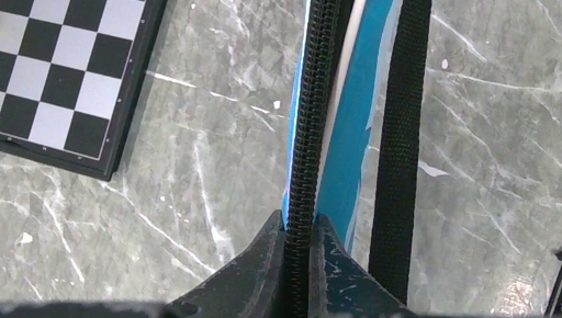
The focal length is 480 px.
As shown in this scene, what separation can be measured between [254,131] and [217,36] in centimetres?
9.2

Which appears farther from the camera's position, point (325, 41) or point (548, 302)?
point (548, 302)

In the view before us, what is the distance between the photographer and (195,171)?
41.7cm

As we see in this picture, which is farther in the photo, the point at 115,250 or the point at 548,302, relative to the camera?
the point at 115,250

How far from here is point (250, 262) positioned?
10.0 cm

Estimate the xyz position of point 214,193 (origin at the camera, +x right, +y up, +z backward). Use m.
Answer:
(-0.056, -0.030, -0.411)

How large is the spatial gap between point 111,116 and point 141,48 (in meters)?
0.06

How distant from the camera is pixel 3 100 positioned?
445 millimetres

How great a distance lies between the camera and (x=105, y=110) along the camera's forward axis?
421 millimetres

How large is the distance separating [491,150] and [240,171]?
0.20 metres

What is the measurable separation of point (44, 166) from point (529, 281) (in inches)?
16.85

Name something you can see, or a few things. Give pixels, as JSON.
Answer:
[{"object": "black strap", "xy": [400, 118]}]

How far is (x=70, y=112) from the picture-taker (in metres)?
0.43

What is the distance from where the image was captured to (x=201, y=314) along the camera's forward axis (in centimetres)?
7.4

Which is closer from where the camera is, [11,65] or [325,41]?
[325,41]

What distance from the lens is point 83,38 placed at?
0.43 metres

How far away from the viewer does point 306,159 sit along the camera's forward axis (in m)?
0.12

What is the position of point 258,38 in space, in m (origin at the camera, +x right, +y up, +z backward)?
(-0.019, 0.104, -0.418)
